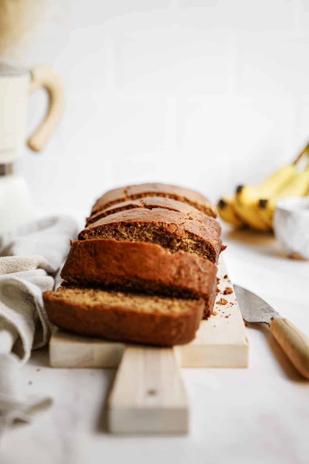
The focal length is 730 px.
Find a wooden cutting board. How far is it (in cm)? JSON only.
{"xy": [158, 366], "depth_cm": 51.0}
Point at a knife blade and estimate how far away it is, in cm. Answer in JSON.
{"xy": [253, 306], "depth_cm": 63.1}
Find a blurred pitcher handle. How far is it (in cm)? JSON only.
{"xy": [54, 104], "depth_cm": 88.2}
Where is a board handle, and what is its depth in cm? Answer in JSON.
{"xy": [148, 393], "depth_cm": 48.2}
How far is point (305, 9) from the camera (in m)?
0.973
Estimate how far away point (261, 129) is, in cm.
104.5
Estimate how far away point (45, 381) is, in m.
0.529
